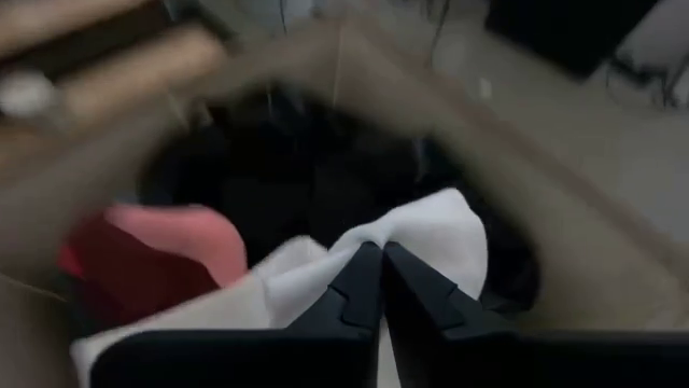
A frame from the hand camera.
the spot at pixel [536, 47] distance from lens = 1.705 metres
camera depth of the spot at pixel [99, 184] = 0.211 metres
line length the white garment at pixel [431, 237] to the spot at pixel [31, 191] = 0.207 metres
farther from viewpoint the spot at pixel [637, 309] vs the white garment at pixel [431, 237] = the spot at pixel [637, 309]
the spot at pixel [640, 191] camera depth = 1.443 metres
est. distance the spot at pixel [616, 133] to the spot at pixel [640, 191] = 0.300 metres
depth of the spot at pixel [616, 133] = 1.580 metres
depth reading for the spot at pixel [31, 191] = 0.184 metres
